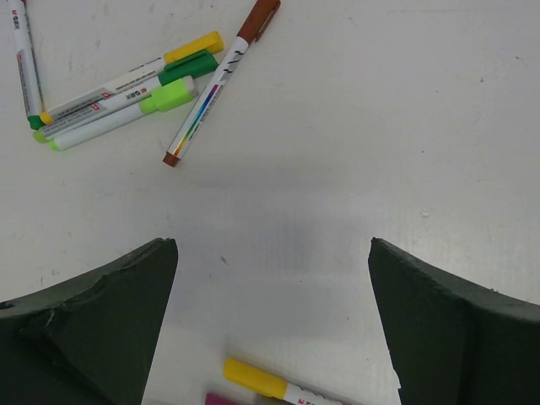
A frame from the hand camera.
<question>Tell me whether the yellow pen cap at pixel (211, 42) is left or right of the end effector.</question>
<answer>left</answer>
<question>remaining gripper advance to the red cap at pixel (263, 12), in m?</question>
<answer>0.163</answer>
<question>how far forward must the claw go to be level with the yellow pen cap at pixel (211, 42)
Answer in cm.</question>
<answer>14.5</answer>
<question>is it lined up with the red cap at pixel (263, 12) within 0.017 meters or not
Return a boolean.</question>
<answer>False</answer>
